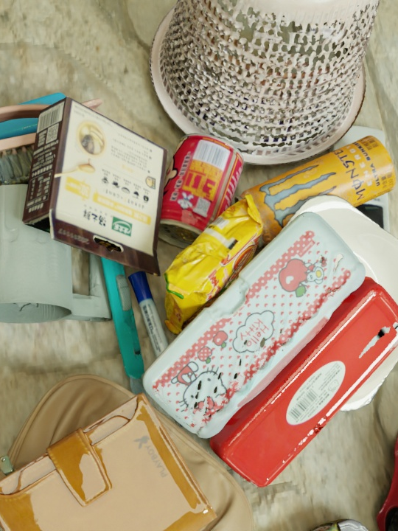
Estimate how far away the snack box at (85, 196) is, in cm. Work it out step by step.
Edges: (47, 107), (158, 272)
Real size ≈ 16.8 cm
Size in pixels = √((158 − 47)² + (272 − 107)²) = 199 px
Focal length ≈ 680 px
Depth = focal length × real size / size in pixels = 680 × 16.8 / 199 = 57.4 cm
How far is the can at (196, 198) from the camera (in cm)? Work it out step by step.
Edges: (215, 138), (181, 248)
Real size ≈ 10.8 cm
Size in pixels = √((215 − 181)² + (248 − 138)²) = 115 px
Depth = focal length × real size / size in pixels = 680 × 10.8 / 115 = 63.9 cm
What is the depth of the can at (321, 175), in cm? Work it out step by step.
Edges: (258, 212), (391, 158)
Real size ≈ 13.6 cm
Size in pixels = √((391 − 258)² + (212 − 158)²) = 144 px
Depth = focal length × real size / size in pixels = 680 × 13.6 / 144 = 64.2 cm
